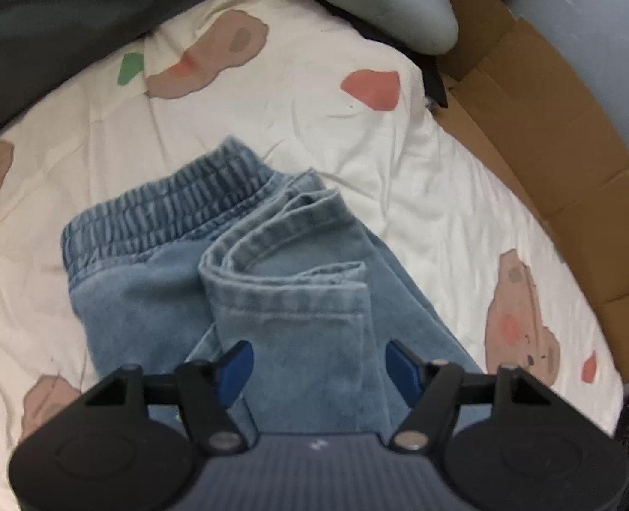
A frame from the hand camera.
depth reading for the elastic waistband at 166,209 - 0.174 m
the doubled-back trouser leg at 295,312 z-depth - 0.165 m
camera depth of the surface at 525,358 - 0.304 m
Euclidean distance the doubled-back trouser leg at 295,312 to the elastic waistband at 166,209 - 0.099 m
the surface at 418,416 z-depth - 0.063 m
